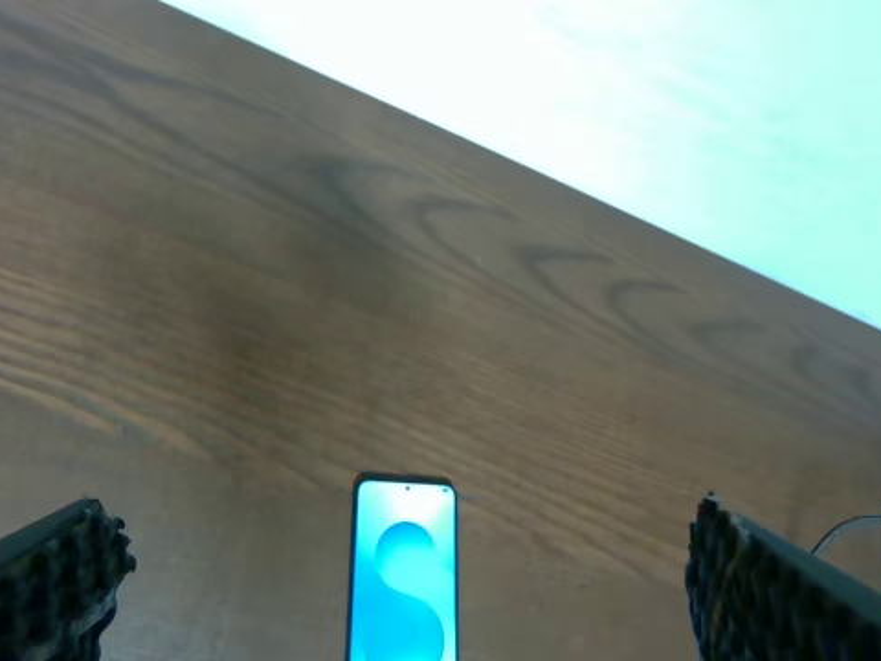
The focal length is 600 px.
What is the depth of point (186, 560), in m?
0.361
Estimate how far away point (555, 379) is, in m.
0.508
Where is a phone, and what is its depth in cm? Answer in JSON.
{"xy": [401, 623], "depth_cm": 38.4}
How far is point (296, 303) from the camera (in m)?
0.447
